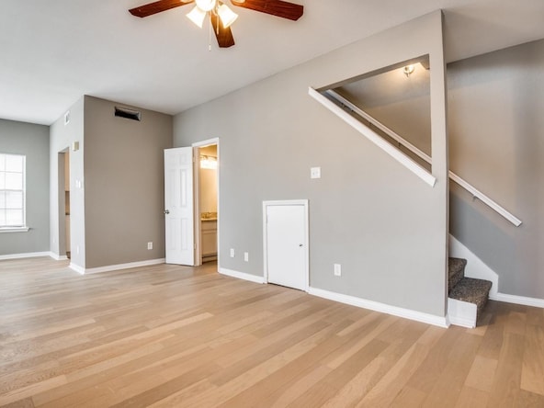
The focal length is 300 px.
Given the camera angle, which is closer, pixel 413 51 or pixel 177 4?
pixel 177 4

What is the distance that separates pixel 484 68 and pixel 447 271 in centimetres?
237

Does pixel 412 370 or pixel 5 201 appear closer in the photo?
pixel 412 370

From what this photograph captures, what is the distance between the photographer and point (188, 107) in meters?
5.29

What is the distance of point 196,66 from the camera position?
3.71 meters

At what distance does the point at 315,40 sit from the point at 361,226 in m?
2.02

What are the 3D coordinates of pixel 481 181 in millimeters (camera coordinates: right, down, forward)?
(2390, -257, 3400)

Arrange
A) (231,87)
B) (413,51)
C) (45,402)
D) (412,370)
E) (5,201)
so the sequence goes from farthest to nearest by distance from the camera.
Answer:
1. (5,201)
2. (231,87)
3. (413,51)
4. (412,370)
5. (45,402)

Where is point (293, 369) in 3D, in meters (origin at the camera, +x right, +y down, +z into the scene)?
(0.14, 1.08, 1.92)

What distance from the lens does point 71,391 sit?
1702 millimetres

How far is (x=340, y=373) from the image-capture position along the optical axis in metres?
1.88

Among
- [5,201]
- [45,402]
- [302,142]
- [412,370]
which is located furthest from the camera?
[5,201]

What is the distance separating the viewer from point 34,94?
4.62 metres

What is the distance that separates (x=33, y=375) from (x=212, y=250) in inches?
150

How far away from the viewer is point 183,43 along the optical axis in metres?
3.17

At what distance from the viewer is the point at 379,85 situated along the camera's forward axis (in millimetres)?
4049

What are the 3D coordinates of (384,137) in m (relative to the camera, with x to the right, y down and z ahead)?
(1.55, -0.92, 4.10)

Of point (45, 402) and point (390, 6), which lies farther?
point (390, 6)

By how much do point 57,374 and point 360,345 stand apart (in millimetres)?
2081

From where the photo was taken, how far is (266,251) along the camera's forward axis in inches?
159

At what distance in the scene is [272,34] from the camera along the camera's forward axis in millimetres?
3008

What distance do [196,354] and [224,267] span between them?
8.27 ft

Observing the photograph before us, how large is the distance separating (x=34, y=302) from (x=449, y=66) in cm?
555
